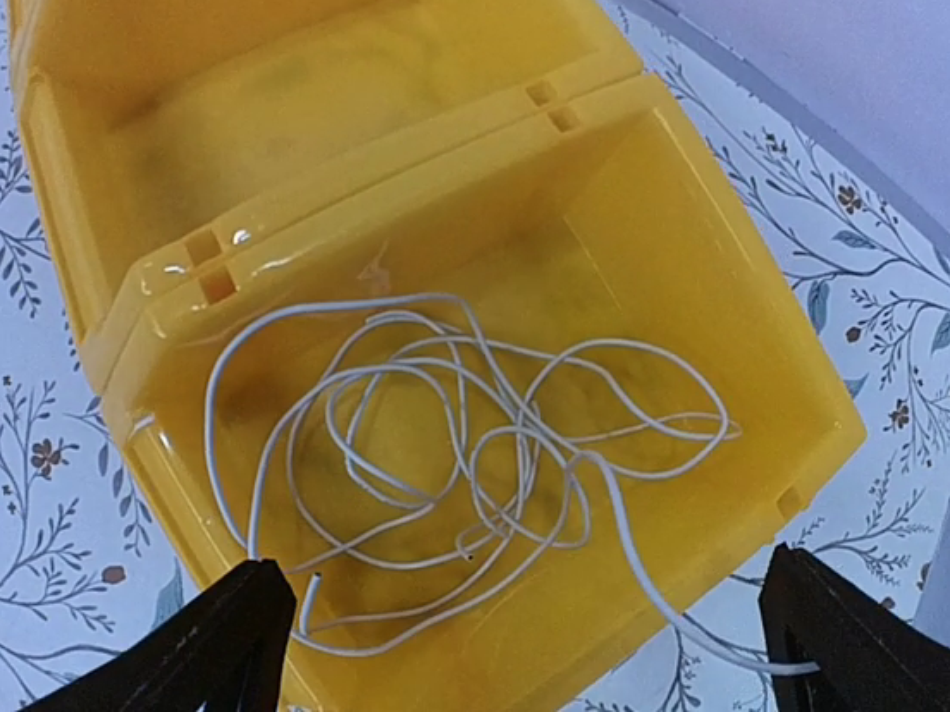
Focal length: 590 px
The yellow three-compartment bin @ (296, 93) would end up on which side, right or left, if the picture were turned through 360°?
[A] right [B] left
B
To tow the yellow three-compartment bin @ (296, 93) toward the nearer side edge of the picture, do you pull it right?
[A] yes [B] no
B
